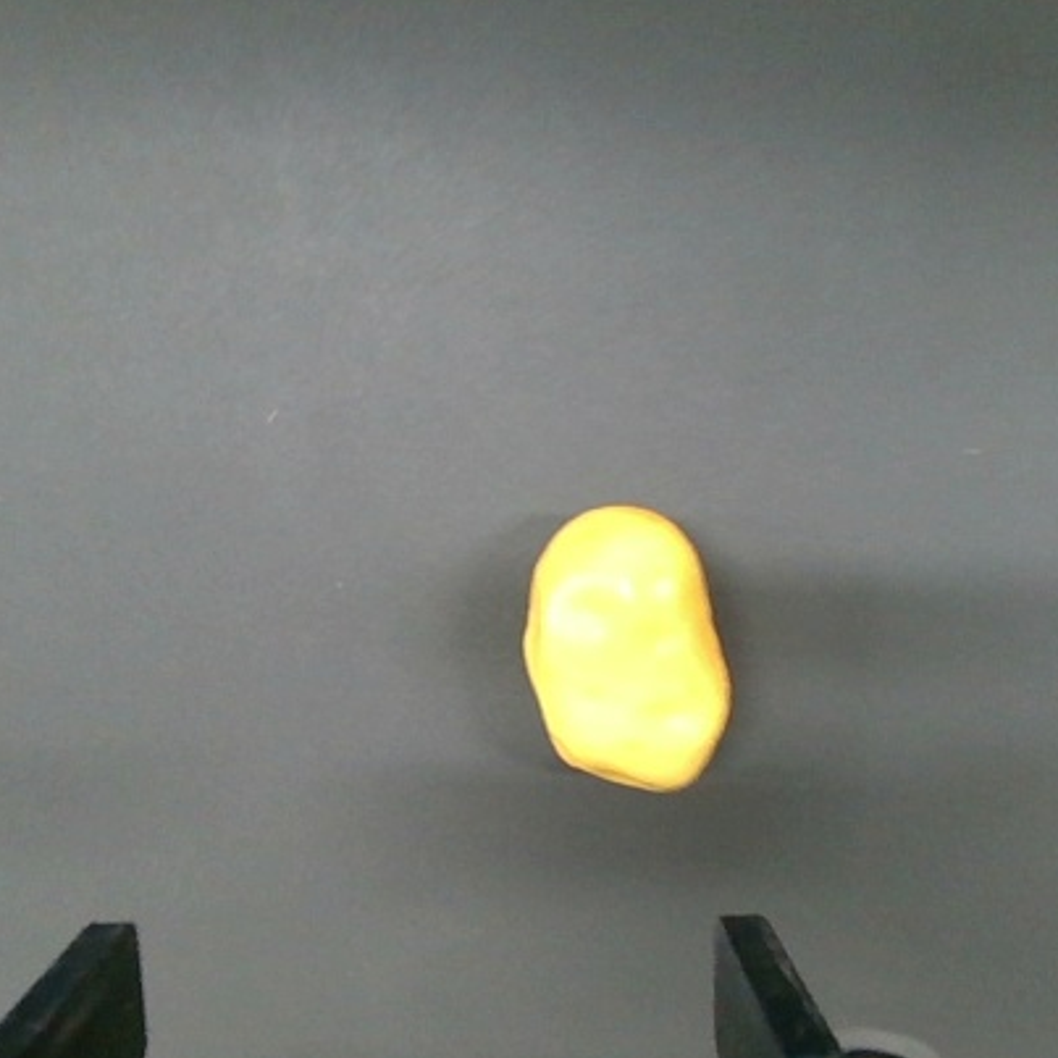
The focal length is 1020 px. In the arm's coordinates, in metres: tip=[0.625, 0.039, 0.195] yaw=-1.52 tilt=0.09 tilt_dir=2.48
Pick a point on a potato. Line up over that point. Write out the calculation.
Potato: at (628, 647)
Where the gripper would land: (501, 689)
Offset right in the image: about 0.042 m
Offset up in the image: about 0.023 m
Image right, in the arm's axes = (cos(yaw), sin(yaw)) = (cos(-1.52), sin(-1.52)) = (0.051, -0.999)
Image up, in the arm's axes = (-sin(yaw), cos(yaw)) = (0.999, 0.051)
Move = offset right * image right + offset up * image up = 0.042 * (0.051, -0.999) + 0.023 * (0.999, 0.051) = (0.025, -0.041) m
Target = tip + move = (0.625, 0.039) + (0.025, -0.041) = (0.650, -0.002) m
Distance to move = sqrt(0.025^2 + (-0.041)^2) = 0.048 m
Already lined up (within 0.02 m)? 0.048 >= 0.02, so no
